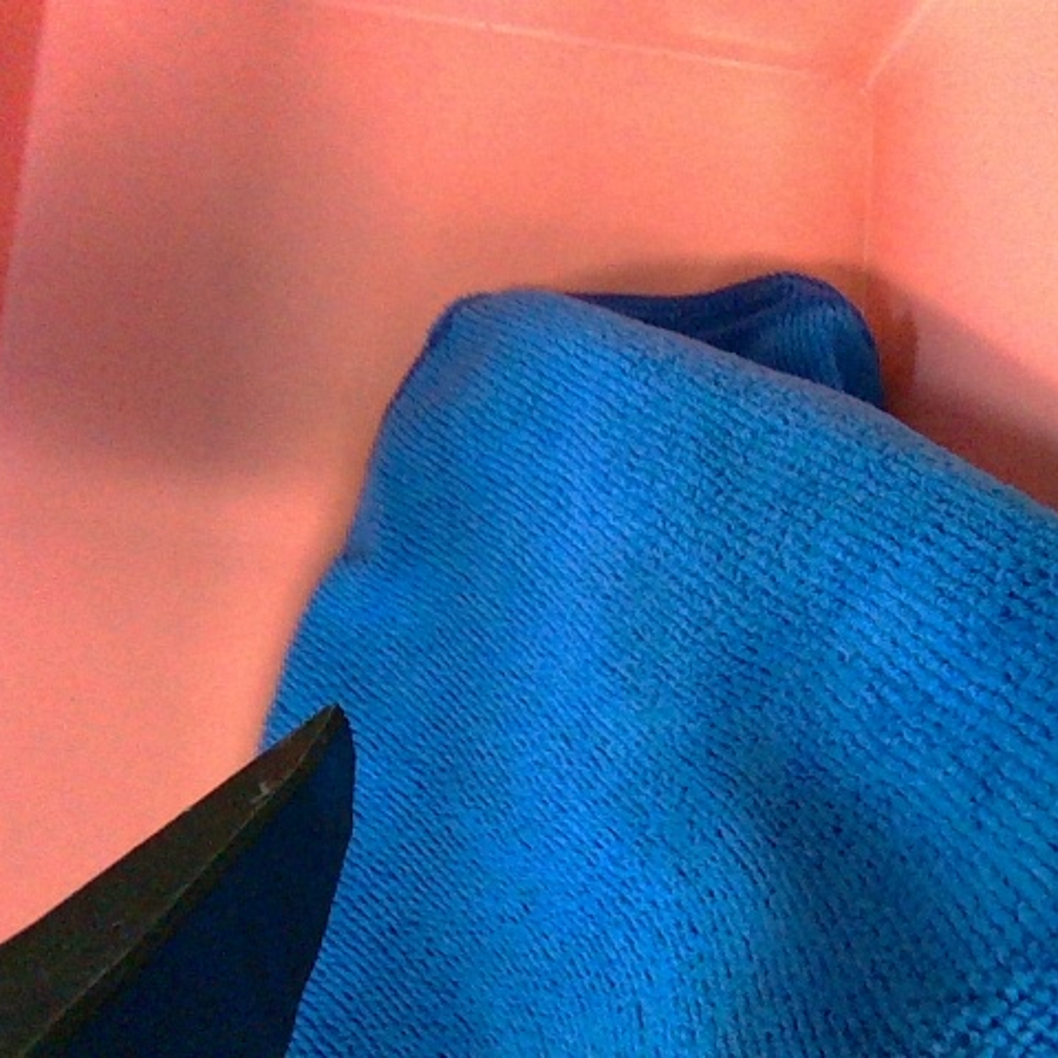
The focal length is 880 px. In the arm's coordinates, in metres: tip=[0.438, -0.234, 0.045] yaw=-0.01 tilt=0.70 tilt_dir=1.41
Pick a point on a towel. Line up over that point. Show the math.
Towel: pixel (774, 739)
Where the gripper would land: (650, 723)
Error right in the image ~ 0.015 m
Error up in the image ~ -0.001 m
Image right, in the arm's axes = (cos(yaw), sin(yaw)) = (cos(-0.01), sin(-0.01)) = (1.000, -0.010)
Image up, in the arm's axes = (-sin(yaw), cos(yaw)) = (0.010, 1.000)
Move = error right * image right + error up * image up = 0.015 * (1.000, -0.010) + (-0.001) * (0.010, 1.000) = (0.015, -0.001) m
Goal = tip + move = (0.438, -0.234) + (0.015, -0.001) = (0.453, -0.235) m
Distance to move = sqrt(0.015**2 + (-0.001)**2) = 0.015 m
Lined up to begin with (within 0.02 m)? 0.015 < 0.02, so yes
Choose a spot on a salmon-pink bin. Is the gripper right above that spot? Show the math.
Salmon-pink bin: pixel (210, 210)
Where the gripper would land: (650, 723)
Error right in the image ~ -0.099 m
Error up in the image ~ 0.118 m
Image right, in the arm's axes = (cos(yaw), sin(yaw)) = (cos(-0.01), sin(-0.01)) = (1.000, -0.010)
Image up, in the arm's axes = (-sin(yaw), cos(yaw)) = (0.010, 1.000)
Move = error right * image right + error up * image up = -0.099 * (1.000, -0.010) + 0.118 * (0.010, 1.000) = (-0.098, 0.119) m
Goal = tip + move = (0.438, -0.234) + (-0.098, 0.119) = (0.340, -0.115) m
Distance to move = sqrt((-0.098)**2 + 0.119**2) = 0.154 m
Lined up (within 0.02 m)? 0.154 >= 0.02, so no
